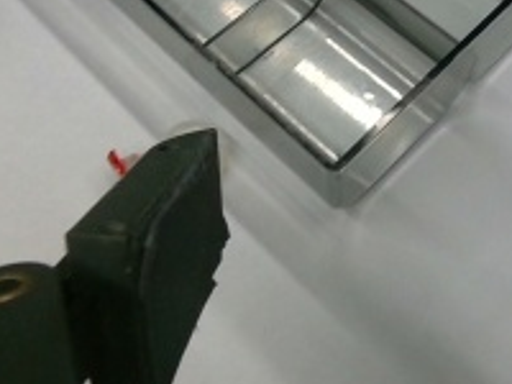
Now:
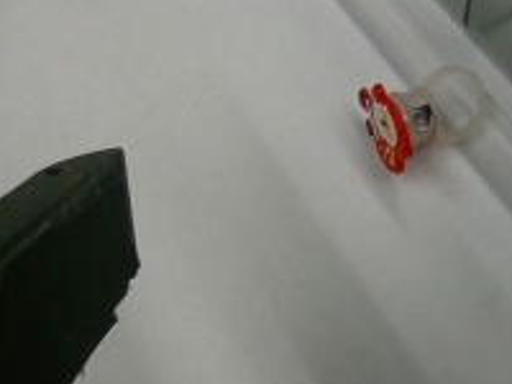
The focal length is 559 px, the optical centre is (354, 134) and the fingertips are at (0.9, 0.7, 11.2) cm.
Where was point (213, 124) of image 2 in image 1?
out of view
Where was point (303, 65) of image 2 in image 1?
[61, 138]
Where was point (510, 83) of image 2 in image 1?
[244, 127]
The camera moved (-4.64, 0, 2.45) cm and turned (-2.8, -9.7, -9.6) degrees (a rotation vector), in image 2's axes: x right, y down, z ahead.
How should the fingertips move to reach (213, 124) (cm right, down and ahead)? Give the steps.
Match in image 1: out of view, so can't triangulate
Depth by eye ≈ 16.5 cm
Right of the camera = (x - centre x) * depth / focal length = (213 - 354) * 16.5 / 559 = -4.2 cm
Down from the camera = (y - centre y) * depth / focal length = (124 - 134) * 16.5 / 559 = -0.3 cm
Offset = (right, down, depth) - fingertips = (-4.2, -0.3, 16.5) - (0.9, 0.7, 11.2) = (-5.1, -1.0, 5.3) cm
If I closed now, would that point be between the fingertips? no
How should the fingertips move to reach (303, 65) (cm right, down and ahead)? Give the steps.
Match in image 1: (61, 138)
Lens distortion: small
With the camera's turn undone = (61, 138) rotated by (2.8, 9.7, 9.6) degrees = (177, 73)
Parallax in x = 177 - 303 = -126 px
Pixels from centre = 177 - 354 = -177 px
Depth = (focal length * move right - pixels from centre * move ahead) / parallax = (559 * (-4.64) - (-177) * 2.45) / (-126) = (-2593.76 - (-433.65)) / (-126) = -2160.11 / (-126) = 17.1 cm
Right of the camera = (x - centre x) * depth / focal length = (303 - 354) * 17.1 / 559 = -1.6 cm
Down from the camera = (y - centre y) * depth / focal length = (65 - 134) * 17.1 / 559 = -2.1 cm
Offset = (right, down, depth) - fingertips = (-1.6, -2.1, 17.1) - (0.9, 0.7, 11.2) = (-2.5, -2.8, 5.9) cm
If I closed now, would that point be between the fingertips? no
